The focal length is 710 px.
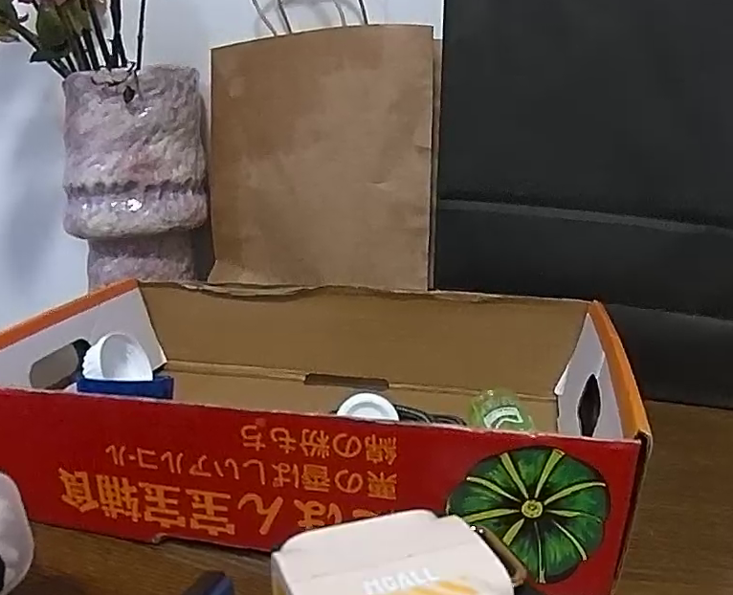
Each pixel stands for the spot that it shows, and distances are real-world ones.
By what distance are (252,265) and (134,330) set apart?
14.8 cm

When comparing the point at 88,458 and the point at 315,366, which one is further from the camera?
the point at 315,366

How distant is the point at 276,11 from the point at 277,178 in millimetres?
175

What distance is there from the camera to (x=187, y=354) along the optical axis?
0.518 m

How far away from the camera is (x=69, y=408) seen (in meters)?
0.277

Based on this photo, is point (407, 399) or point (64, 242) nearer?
point (407, 399)

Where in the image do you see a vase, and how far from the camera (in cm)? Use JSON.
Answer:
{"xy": [134, 160], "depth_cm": 57.1}

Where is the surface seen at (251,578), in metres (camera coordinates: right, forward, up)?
(-0.047, 0.267, -0.111)

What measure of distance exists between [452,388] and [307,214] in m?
0.197

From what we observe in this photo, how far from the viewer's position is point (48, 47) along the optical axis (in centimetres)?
57.3

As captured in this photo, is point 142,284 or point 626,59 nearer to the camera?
point 626,59

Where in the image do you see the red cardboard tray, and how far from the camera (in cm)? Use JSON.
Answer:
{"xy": [268, 485], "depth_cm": 26.4}

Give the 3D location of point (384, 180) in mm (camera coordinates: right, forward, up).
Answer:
(14, 559, 93)

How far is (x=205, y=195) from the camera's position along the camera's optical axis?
2.063 ft

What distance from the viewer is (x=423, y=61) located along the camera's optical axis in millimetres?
551

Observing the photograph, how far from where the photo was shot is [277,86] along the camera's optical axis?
1.930 ft

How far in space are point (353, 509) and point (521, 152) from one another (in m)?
0.308

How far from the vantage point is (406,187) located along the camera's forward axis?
21.95 inches

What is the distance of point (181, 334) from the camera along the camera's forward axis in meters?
0.516
